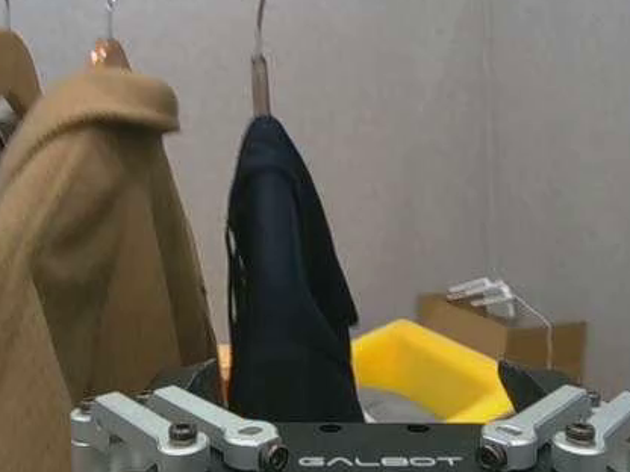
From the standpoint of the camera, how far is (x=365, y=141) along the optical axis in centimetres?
218.9

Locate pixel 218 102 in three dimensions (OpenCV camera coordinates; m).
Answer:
(-0.324, -0.455, 2.030)

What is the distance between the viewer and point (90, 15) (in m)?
1.826

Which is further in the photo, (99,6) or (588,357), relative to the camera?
(99,6)

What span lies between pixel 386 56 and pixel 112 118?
6.381 feet

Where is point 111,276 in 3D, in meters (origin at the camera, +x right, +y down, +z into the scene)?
(-0.121, 0.024, 0.358)

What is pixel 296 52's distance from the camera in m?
2.083

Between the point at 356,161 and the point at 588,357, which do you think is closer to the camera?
the point at 588,357

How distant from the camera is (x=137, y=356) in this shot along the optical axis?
1.208 feet

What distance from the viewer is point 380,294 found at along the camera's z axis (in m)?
2.111

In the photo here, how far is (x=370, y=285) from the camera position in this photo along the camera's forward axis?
2144mm

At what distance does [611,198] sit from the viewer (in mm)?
1359

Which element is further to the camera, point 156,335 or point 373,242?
point 373,242

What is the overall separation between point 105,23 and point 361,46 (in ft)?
2.844

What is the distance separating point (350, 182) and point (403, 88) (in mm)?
402

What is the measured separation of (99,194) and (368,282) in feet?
6.033

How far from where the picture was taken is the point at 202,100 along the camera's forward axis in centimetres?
201.4
